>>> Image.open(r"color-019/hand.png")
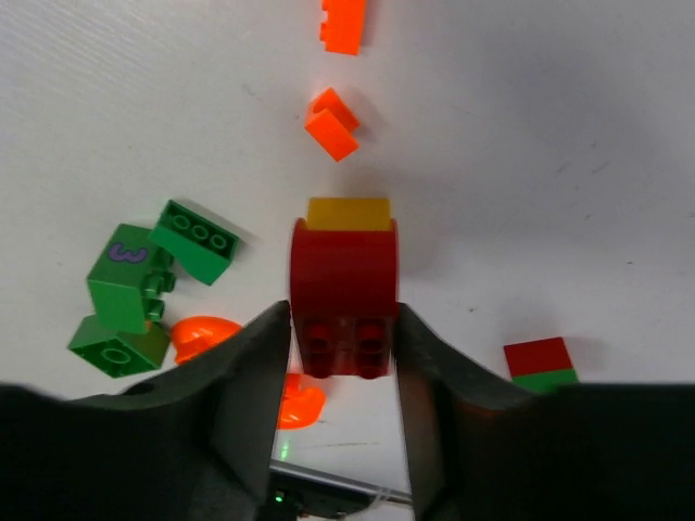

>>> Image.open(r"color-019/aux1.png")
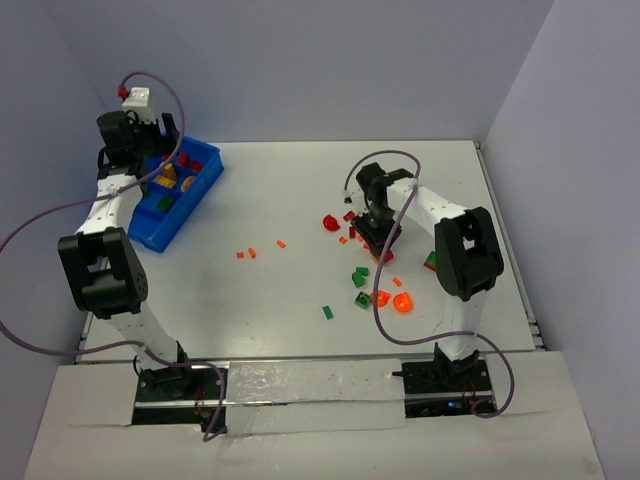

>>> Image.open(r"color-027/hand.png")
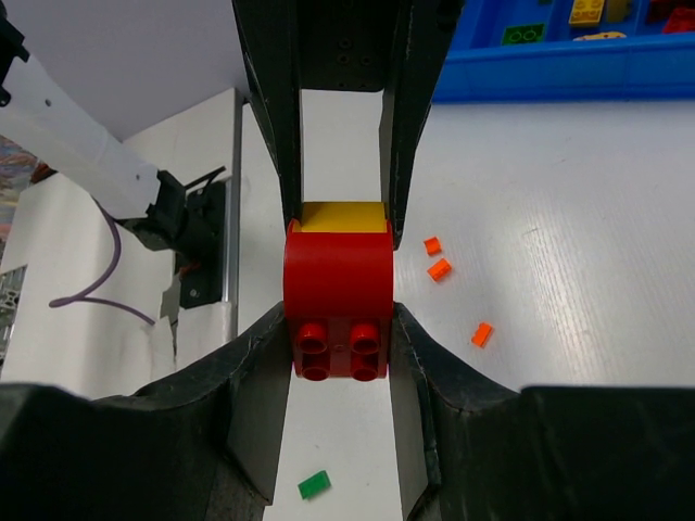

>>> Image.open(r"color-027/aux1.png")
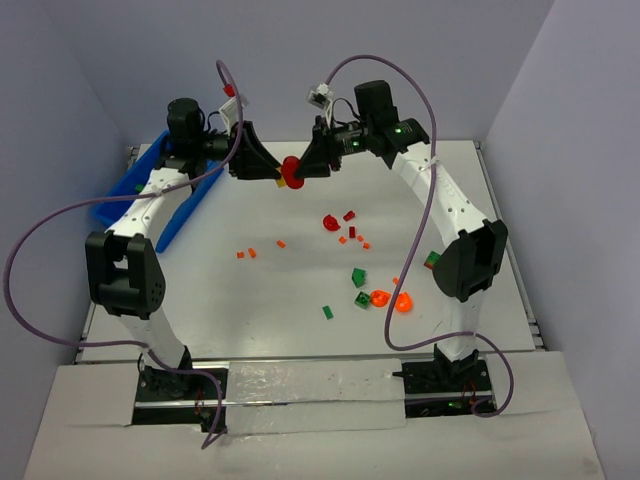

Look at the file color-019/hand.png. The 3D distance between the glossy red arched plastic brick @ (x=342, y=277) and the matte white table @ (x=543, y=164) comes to 9 cm.
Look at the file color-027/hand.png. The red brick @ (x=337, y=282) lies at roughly 12 cm from the camera.
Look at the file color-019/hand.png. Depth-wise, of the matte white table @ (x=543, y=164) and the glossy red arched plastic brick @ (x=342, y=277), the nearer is the glossy red arched plastic brick.
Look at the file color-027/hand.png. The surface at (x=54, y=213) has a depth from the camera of 86 cm.
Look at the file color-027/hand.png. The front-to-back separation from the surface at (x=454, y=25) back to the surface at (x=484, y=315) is 30 cm.
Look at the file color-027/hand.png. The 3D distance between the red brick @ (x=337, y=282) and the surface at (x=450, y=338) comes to 35 cm.
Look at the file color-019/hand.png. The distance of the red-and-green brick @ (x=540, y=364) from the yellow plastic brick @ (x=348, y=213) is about 14 cm.
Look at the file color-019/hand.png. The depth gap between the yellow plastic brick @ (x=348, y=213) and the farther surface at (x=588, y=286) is 5 cm.
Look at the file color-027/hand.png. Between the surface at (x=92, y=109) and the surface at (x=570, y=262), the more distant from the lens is the surface at (x=92, y=109).
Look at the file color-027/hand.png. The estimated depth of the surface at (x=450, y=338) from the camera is 44 cm.
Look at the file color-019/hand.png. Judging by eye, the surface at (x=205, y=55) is 13 cm from the camera.
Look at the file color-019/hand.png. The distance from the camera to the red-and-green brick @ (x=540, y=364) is 22 cm.
